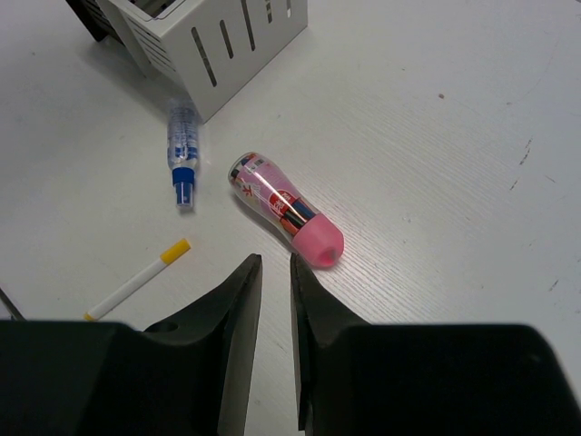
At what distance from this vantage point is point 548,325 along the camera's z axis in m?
0.320

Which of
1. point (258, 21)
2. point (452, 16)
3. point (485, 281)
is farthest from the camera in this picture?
point (452, 16)

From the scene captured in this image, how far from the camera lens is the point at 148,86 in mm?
442

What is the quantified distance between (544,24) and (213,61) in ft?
1.300

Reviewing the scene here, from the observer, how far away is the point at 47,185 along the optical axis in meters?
0.407

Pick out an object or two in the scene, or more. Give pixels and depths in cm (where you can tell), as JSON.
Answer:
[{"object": "thin white pen", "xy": [137, 281], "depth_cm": 36.0}, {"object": "pink cylinder", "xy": [286, 208], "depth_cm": 33.2}, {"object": "blue-clear pen", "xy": [182, 149]}, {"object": "white box", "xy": [218, 36], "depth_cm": 34.6}]

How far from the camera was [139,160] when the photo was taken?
408mm

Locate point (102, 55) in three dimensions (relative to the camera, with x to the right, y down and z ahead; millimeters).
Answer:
(-249, -221, 464)

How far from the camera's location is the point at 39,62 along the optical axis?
47.0cm

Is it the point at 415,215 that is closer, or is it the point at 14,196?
the point at 415,215

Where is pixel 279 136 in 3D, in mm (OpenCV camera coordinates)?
(-13, -98, 404)

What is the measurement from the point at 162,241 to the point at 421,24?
405mm

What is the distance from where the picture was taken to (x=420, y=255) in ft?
1.145

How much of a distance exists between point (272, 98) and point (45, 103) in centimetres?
29.1

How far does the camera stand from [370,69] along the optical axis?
42.4 centimetres

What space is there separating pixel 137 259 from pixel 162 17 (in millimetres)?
230

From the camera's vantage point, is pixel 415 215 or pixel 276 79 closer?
pixel 415 215

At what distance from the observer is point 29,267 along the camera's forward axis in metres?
0.376
